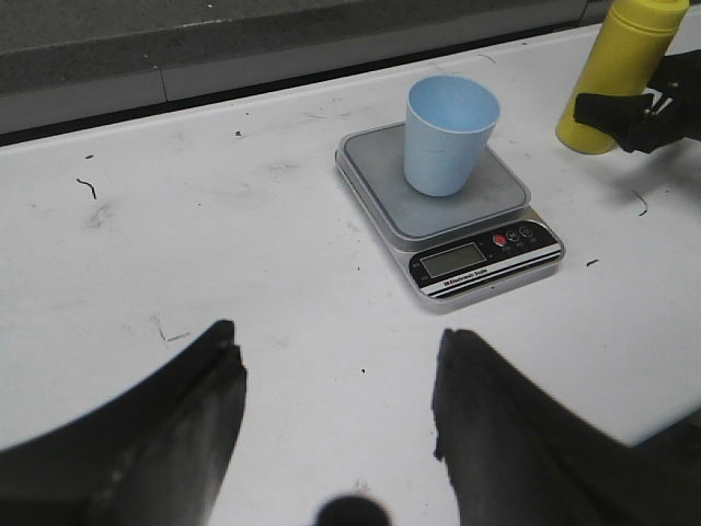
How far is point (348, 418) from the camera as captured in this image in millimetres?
381

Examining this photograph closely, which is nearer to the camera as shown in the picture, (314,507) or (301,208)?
(314,507)

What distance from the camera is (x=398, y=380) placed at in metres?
0.40

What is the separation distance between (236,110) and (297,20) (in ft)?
0.39

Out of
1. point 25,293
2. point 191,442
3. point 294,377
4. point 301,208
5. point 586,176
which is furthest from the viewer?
point 586,176

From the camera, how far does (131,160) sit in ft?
1.76

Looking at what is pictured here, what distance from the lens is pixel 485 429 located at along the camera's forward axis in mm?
93

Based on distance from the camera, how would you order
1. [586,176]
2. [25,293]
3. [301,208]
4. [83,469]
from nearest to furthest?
[83,469] < [25,293] < [301,208] < [586,176]

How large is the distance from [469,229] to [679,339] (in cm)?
19.0

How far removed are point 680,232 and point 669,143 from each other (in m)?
0.10

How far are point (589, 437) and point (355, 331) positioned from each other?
0.35 meters

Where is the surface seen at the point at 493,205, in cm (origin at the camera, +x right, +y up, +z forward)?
(12.7, 3.0, 47.9)

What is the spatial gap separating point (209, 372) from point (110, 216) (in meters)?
0.44

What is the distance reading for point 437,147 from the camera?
42.5 centimetres

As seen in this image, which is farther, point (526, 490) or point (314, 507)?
point (314, 507)

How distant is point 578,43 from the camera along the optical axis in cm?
75.6

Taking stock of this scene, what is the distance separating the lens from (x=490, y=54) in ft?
2.37

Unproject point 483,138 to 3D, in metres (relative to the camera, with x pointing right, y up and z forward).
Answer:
(0.104, 0.078, 0.422)

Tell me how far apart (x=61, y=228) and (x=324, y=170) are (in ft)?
0.81

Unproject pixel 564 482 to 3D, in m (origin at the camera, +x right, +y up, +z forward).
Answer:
(0.027, -0.031, 0.069)

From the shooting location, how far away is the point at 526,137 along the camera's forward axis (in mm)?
608

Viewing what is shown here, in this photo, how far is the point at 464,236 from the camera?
0.47 metres

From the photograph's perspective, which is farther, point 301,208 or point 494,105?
point 301,208
